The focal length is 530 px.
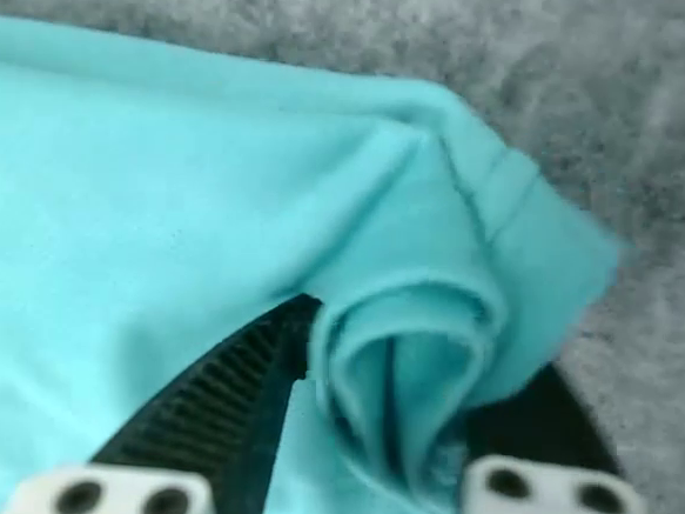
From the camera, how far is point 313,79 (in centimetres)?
9.5

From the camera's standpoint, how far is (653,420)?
0.467 feet

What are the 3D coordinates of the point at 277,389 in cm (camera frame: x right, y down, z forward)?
(-1.3, 2.7, 10.8)

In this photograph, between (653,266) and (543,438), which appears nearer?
(543,438)

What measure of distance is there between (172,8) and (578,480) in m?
0.098

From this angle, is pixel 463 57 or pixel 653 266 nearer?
pixel 463 57

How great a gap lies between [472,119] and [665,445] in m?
0.114

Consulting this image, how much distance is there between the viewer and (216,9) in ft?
0.299

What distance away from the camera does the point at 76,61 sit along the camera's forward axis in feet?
0.315

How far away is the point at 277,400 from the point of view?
0.108 m

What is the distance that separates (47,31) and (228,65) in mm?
32

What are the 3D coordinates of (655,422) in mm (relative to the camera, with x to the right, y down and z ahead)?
(83, 44, 143)

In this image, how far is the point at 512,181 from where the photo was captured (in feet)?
0.332

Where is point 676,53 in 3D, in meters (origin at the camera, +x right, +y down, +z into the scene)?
(0.056, -0.034, 0.089)

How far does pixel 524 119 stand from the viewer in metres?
0.097

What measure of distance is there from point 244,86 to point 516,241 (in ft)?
0.195

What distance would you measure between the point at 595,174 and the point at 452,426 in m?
0.054

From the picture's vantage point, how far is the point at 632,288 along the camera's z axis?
117 millimetres

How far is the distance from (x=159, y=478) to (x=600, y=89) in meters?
0.095

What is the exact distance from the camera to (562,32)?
88 mm
